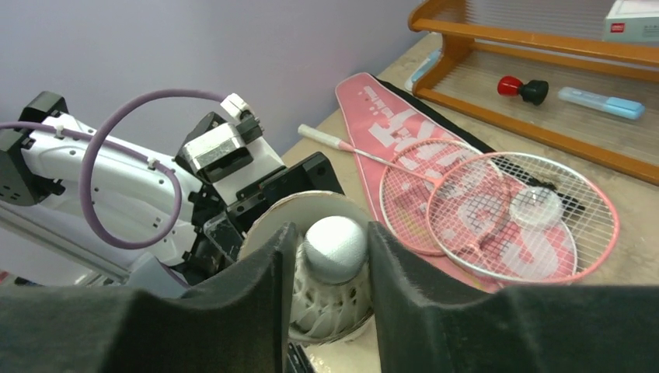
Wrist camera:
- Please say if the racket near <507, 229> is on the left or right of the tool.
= right
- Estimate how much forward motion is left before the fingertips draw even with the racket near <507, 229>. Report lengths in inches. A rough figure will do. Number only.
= 7
